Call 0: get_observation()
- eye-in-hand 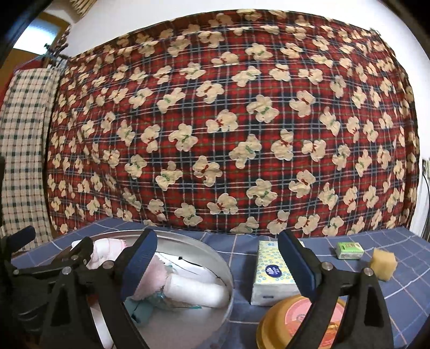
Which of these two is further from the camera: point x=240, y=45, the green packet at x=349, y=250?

point x=240, y=45

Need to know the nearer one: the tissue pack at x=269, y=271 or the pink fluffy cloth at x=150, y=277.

pink fluffy cloth

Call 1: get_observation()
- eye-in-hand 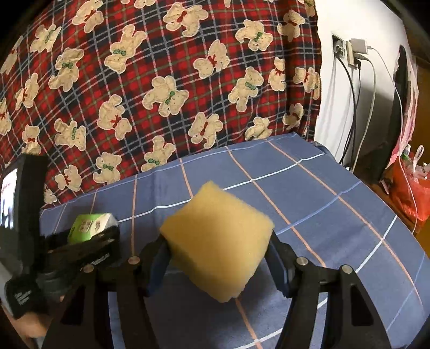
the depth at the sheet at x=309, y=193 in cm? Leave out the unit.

20.2

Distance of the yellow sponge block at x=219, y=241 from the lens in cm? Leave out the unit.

9.3

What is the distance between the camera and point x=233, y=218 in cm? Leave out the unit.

10.4

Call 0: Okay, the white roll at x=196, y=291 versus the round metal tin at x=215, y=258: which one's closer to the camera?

white roll

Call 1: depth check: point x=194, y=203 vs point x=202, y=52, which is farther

point x=202, y=52

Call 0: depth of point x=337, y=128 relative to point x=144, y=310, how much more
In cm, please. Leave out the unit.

20.2

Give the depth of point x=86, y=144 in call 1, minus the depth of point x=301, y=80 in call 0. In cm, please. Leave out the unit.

-11.2

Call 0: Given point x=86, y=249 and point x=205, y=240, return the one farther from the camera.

point x=205, y=240

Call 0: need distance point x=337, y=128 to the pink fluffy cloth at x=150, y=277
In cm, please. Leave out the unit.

52.2

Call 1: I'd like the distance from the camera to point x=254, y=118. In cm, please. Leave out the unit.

31.0

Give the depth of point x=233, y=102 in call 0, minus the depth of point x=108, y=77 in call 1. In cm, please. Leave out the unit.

19.2

